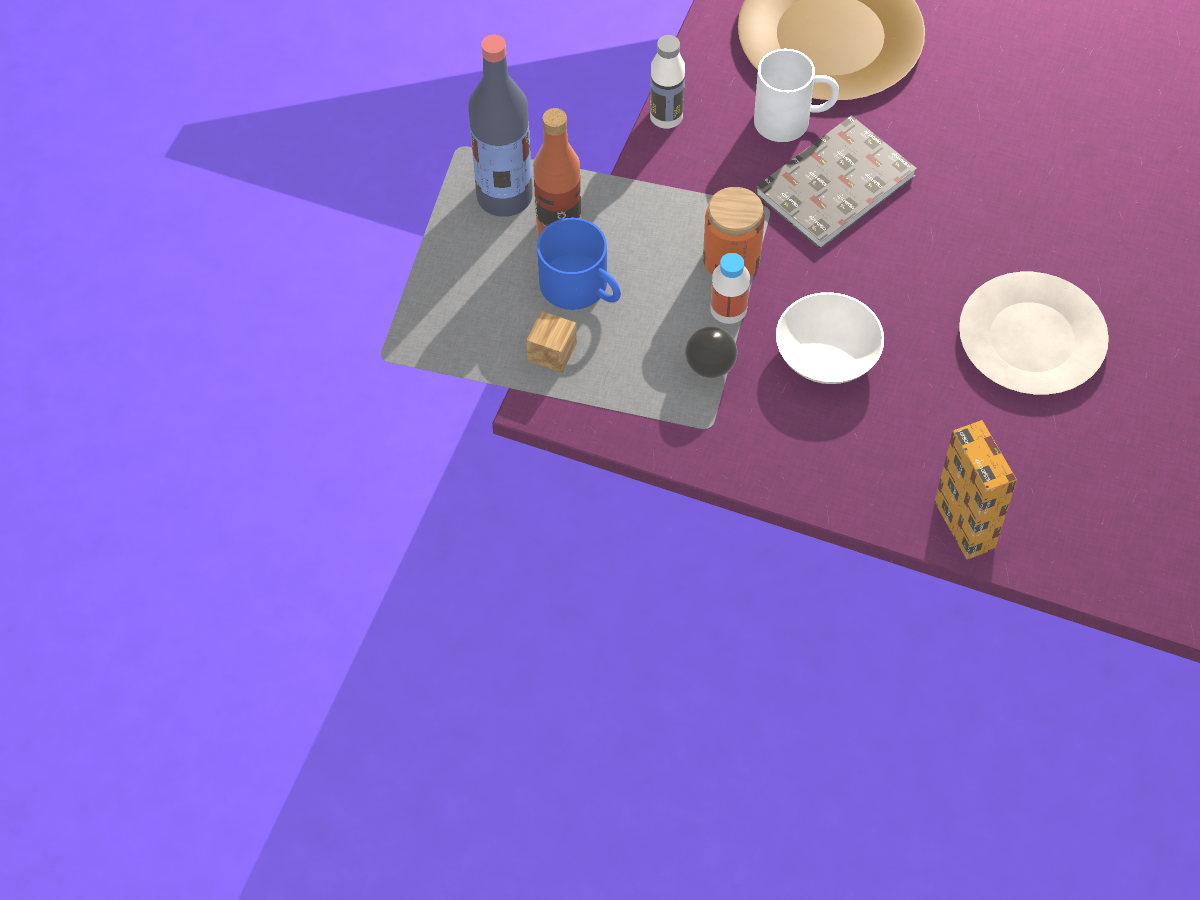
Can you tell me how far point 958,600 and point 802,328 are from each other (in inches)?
37.31

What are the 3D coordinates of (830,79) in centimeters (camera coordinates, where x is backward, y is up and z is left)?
(-289.4, 49.8, -31.0)

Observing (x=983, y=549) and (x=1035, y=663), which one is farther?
(x=1035, y=663)

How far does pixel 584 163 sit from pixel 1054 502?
5.332ft

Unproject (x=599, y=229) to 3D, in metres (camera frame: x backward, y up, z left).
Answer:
(-2.776, 0.285, 0.001)

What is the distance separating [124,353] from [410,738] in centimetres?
91.9

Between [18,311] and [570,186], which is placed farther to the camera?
[18,311]

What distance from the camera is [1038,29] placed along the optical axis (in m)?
3.05

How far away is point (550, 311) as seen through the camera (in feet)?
9.21

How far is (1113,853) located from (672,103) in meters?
1.37

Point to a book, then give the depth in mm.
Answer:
[835, 181], 2893 mm

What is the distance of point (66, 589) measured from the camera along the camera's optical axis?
11.784 feet

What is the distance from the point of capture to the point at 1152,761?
3.42m

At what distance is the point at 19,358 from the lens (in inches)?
150.77

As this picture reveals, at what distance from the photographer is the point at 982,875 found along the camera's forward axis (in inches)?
130.92

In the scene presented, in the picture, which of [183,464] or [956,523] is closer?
[956,523]

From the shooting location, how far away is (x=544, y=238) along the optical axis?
9.140ft

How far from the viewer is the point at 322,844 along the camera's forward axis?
132.24 inches
